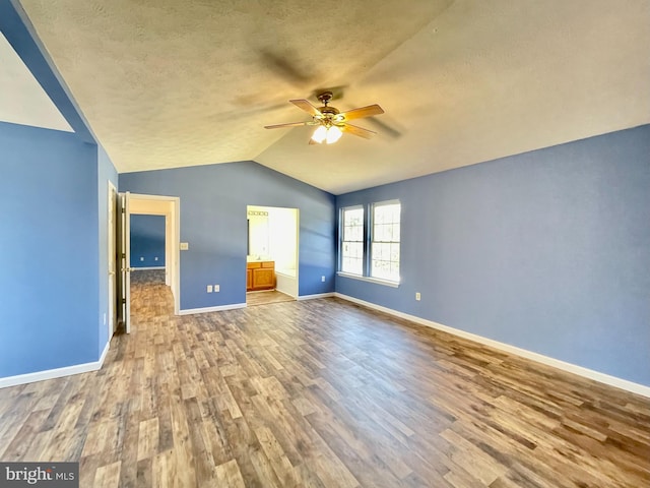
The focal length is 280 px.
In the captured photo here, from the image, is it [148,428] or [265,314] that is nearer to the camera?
[148,428]

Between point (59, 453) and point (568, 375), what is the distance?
4.35 meters

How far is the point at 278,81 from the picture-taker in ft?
7.72

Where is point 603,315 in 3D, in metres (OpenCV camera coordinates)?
(2.76, 0.71, 2.82)

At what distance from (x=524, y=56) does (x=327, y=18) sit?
1474 mm

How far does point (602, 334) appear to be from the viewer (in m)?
2.82

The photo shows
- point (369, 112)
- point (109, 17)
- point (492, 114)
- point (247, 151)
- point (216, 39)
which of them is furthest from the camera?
point (247, 151)

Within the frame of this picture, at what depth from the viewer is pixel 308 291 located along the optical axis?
638cm

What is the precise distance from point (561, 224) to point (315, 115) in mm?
2871

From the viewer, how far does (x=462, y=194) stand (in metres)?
4.06

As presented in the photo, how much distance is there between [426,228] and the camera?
4.58m

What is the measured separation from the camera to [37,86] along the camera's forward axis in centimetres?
192

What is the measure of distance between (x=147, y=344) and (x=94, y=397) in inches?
49.9

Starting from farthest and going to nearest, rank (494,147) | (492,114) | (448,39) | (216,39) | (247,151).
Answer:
(247,151), (494,147), (492,114), (448,39), (216,39)

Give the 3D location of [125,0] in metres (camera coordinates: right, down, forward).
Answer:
(-0.90, -1.09, 1.28)

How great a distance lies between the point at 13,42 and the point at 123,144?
6.76 ft

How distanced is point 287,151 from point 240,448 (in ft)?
13.5

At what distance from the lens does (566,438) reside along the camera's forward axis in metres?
2.01

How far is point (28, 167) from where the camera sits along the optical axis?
2.64m

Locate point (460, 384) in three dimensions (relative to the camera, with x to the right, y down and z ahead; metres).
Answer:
(1.30, 1.35, 2.73)

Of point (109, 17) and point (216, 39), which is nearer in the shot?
point (109, 17)

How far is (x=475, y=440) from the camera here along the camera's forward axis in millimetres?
1973

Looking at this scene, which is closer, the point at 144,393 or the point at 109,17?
the point at 109,17
